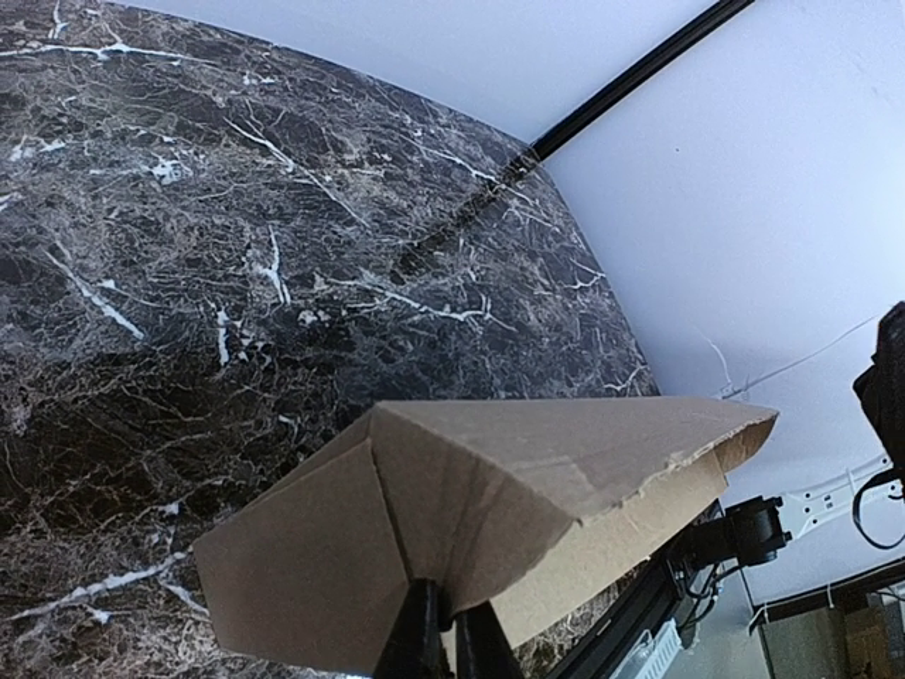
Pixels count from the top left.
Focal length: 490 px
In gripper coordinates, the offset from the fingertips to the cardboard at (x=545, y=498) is 2 centimeters to the right, 3 centimeters up and 0 centimeters back.
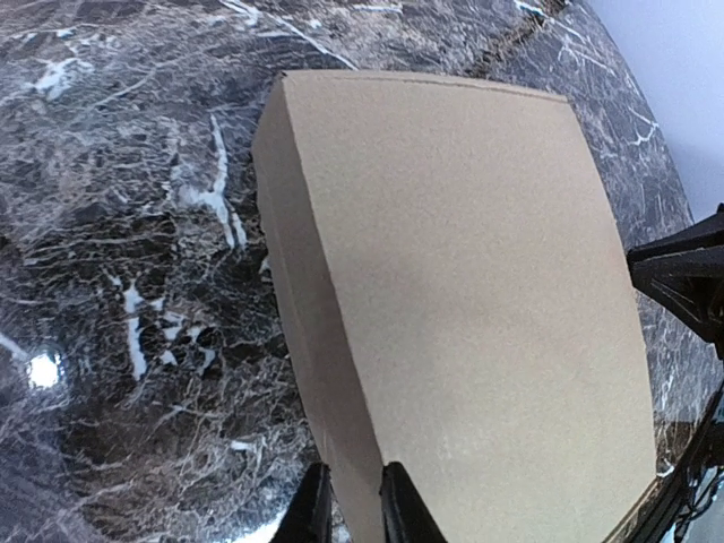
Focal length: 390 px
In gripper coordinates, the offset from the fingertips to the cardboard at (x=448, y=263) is 3 centimeters to the right, 4 centimeters up and 6 centimeters forward.
